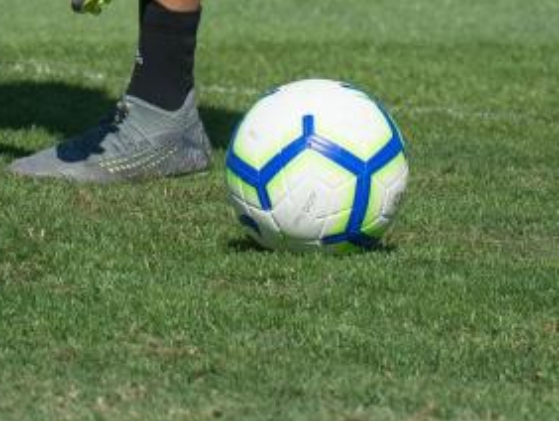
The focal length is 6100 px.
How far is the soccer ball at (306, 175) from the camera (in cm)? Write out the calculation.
Edges: (224, 164), (409, 164)
Real span ≈ 28.7 cm
Span in the image = 409 − 224 = 185 px
Depth = focal length × real span ÷ span in the image = 6100 × 28.7 ÷ 185 = 946.3 cm
